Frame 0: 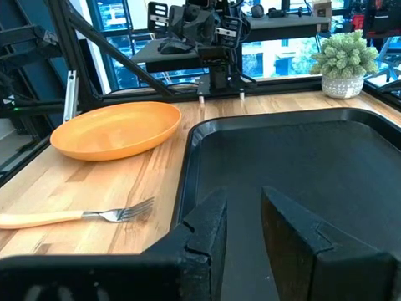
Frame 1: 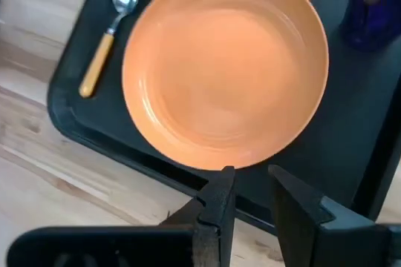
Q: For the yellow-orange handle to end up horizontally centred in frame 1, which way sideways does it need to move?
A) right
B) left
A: A
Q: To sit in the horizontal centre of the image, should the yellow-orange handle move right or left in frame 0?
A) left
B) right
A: B
